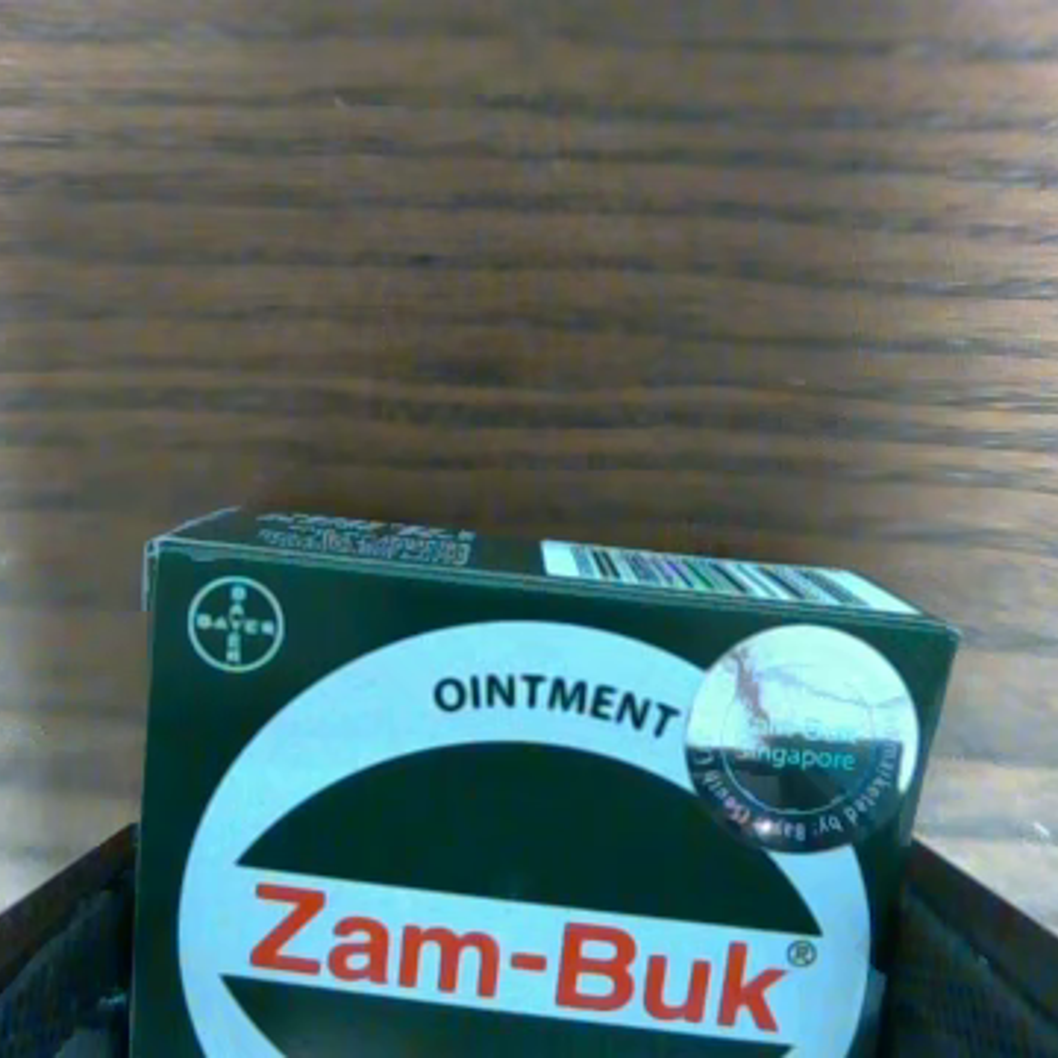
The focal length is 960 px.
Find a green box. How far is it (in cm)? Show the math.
Pixel: (539, 759)
Edge pixels: (148, 783), (915, 804)
Span in the image = √((915 - 148)² + (804 - 783)²) = 767 px
Actual span ≈ 6.1 cm
Depth = focal length × actual span / span in the image = 960 × 6.1 / 767 = 7.6 cm
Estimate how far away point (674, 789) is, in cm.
7.5
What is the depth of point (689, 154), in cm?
9.7
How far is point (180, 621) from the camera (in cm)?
7.4
